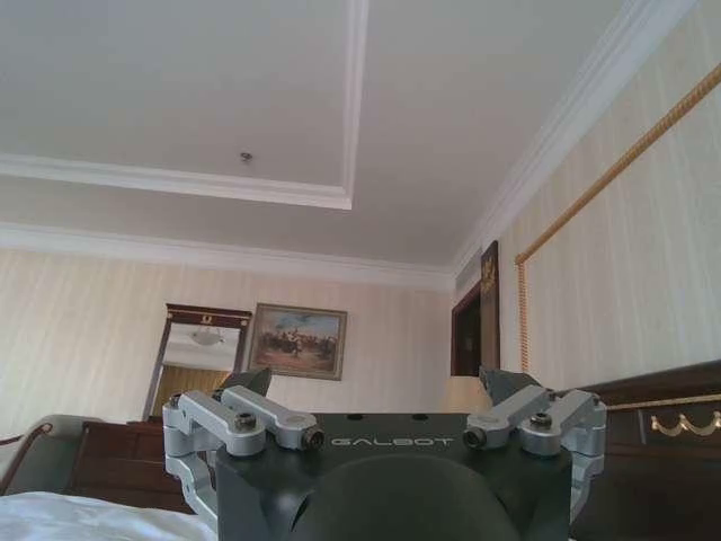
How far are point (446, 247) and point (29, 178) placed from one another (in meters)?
3.152

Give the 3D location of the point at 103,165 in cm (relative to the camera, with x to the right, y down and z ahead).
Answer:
(-178.4, -76.9, 309.9)

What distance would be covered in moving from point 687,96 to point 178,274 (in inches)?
146.12

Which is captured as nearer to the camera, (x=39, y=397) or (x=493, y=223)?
(x=493, y=223)

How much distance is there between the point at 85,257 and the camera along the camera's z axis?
3929mm

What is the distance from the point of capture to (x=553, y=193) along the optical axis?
6.966 feet

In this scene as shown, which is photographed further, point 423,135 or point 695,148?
point 423,135

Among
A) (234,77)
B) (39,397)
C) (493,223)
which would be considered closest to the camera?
(234,77)

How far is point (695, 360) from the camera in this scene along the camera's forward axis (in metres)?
1.156

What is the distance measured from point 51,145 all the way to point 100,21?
1357 mm

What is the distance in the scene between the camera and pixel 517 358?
7.672 ft

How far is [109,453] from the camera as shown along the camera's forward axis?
298.8 centimetres

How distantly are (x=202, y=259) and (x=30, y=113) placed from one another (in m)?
1.688

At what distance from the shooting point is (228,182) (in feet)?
10.279

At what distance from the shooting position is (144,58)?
2.132 m

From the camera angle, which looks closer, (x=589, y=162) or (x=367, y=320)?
(x=589, y=162)

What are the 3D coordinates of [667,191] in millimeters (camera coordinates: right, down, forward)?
(946, -251, 1327)

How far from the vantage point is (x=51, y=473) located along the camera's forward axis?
9.703 feet

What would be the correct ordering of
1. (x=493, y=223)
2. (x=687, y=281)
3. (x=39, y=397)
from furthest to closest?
1. (x=39, y=397)
2. (x=493, y=223)
3. (x=687, y=281)

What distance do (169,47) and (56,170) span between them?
65.04 inches

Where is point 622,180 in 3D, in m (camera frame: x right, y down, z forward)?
(0.953, -0.332, 1.565)

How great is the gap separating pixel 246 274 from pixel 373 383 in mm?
1475

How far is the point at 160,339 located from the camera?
12.197ft
